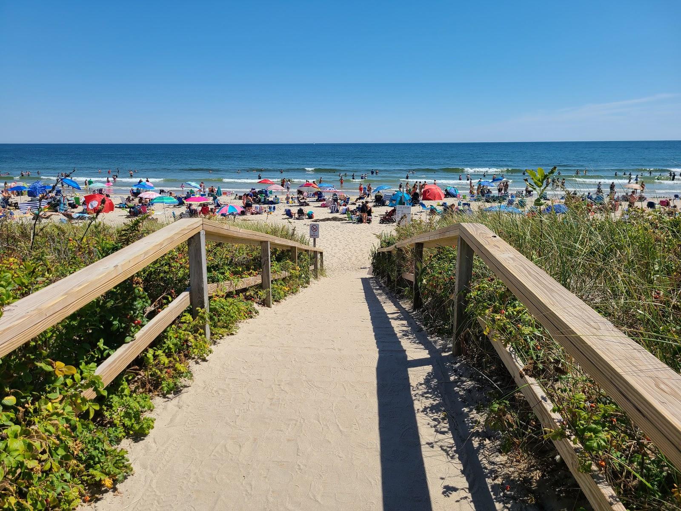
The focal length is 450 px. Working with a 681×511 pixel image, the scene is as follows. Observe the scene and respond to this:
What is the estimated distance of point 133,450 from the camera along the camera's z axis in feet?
7.36

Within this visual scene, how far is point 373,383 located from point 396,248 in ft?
16.4

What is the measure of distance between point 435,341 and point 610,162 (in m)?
81.7

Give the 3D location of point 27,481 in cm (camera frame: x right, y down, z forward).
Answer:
(-110, 80, 158)

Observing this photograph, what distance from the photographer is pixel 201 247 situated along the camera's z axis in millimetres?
3295

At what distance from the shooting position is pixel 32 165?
69188 millimetres

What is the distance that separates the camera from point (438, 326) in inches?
159

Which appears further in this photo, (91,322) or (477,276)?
(477,276)

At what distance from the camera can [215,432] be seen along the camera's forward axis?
2.44 meters

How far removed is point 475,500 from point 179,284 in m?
2.56

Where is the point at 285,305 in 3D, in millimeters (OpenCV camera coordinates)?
(-725, 652, 5902)

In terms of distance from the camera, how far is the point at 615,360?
3.87ft

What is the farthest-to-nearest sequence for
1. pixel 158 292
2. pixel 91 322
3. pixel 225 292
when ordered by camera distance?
1. pixel 225 292
2. pixel 158 292
3. pixel 91 322

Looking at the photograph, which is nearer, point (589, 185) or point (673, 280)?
point (673, 280)

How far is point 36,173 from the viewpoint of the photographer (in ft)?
184

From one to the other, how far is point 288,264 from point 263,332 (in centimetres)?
332

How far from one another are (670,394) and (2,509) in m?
1.98

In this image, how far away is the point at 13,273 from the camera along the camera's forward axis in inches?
78.4

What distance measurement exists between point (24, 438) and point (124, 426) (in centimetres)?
95

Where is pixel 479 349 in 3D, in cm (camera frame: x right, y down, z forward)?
(94, 63, 303)

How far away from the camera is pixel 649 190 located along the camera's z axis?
14.6 feet

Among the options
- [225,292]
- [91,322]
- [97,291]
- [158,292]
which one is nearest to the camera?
[97,291]

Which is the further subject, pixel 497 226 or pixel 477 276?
pixel 497 226
